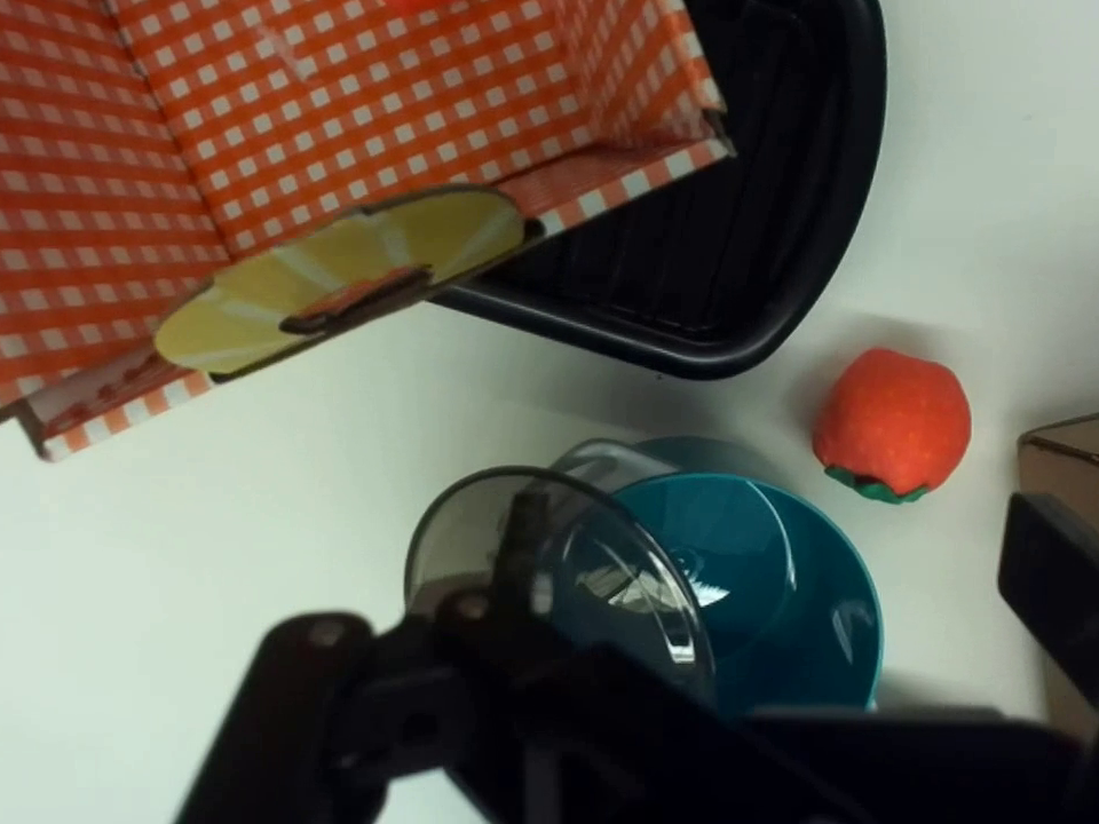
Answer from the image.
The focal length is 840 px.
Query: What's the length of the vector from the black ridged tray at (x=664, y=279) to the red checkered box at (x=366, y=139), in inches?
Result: They're about 4.6 inches apart.
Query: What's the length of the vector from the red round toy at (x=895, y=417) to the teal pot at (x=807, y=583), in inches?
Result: They're about 2.9 inches apart.
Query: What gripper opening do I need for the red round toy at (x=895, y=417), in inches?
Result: Approximately 2.0 inches.
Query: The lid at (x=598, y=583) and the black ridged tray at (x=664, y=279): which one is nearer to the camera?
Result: The lid is nearer the lens.
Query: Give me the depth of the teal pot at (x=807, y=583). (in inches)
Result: It's about 12.4 inches away.
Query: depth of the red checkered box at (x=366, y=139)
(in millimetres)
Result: Roughly 273 millimetres.
